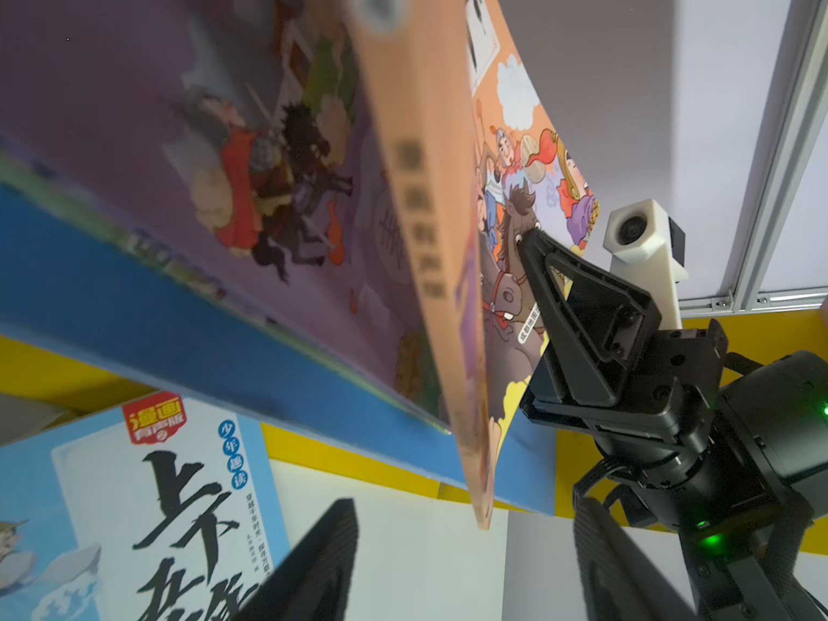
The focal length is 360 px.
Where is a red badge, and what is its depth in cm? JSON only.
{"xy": [156, 415], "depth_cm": 17.4}
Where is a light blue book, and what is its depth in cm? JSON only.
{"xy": [113, 526], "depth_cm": 15.5}
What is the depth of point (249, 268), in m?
0.086
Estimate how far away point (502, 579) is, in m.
0.607
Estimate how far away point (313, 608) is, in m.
0.072
